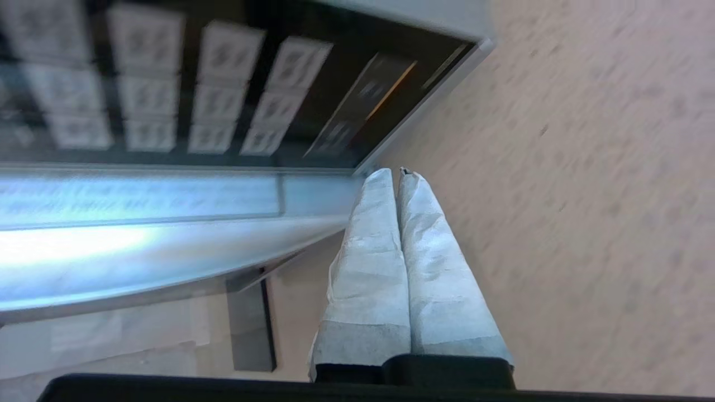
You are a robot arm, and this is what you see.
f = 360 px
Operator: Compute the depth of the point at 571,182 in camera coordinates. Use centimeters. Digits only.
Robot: 13.0
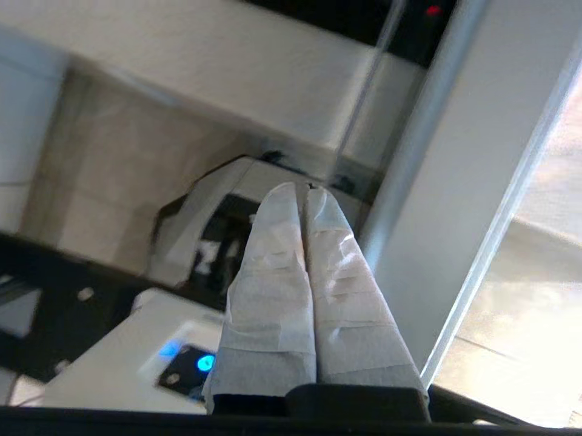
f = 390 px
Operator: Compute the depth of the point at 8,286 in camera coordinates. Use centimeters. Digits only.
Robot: 44.4
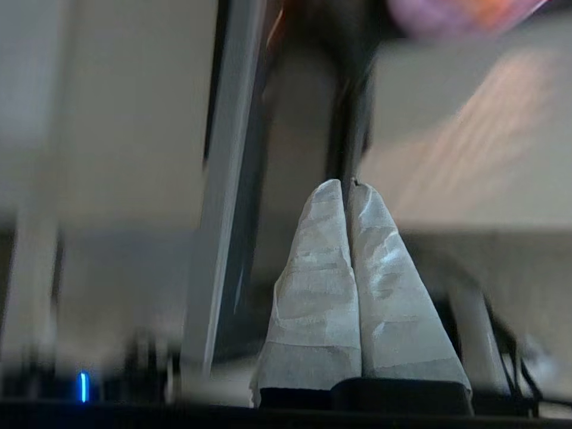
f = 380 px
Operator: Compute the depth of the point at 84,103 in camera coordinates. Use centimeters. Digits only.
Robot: 92.1
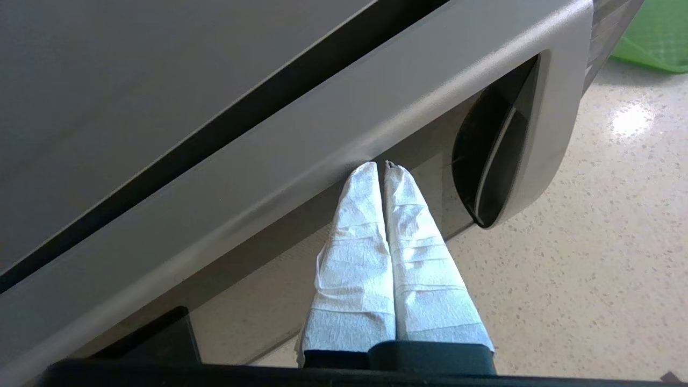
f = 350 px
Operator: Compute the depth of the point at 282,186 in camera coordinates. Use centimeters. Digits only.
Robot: 10.2
